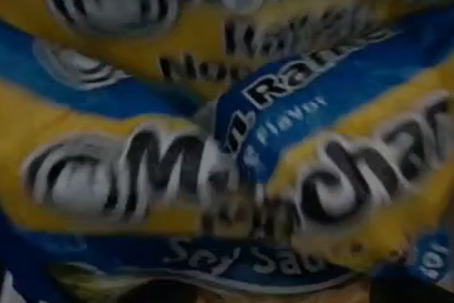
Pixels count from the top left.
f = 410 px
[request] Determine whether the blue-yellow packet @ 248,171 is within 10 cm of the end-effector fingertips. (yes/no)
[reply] yes
